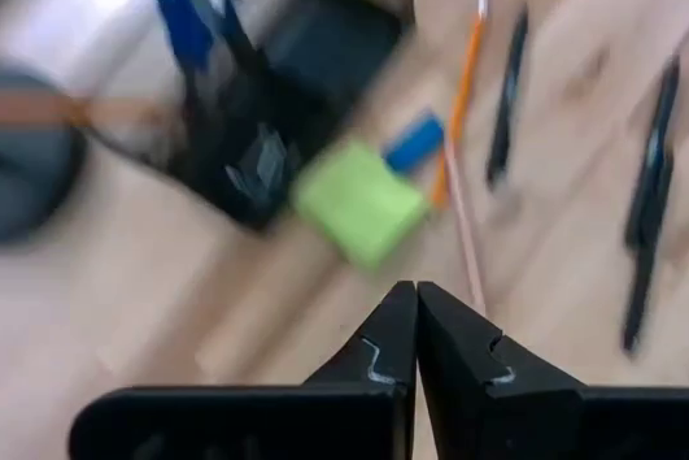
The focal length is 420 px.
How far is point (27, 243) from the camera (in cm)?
33.2
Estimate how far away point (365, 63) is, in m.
0.329
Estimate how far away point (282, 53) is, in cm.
33.9
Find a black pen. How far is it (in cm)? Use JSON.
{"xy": [650, 194], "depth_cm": 28.5}
